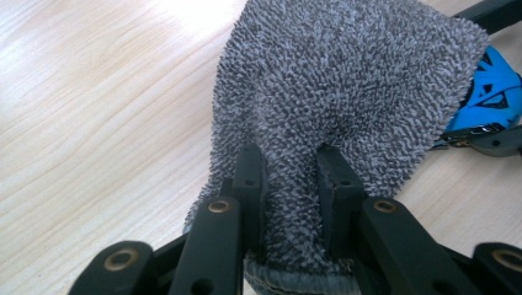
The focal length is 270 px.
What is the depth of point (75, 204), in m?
0.17
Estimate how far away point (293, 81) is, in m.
0.10
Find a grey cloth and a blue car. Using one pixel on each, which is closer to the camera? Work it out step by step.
Grey cloth: at (344, 86), depth ≈ 9.7 cm
Blue car: at (489, 92), depth ≈ 14.0 cm
Depths: 9.7 < 14.0
Answer: grey cloth
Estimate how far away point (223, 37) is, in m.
0.20
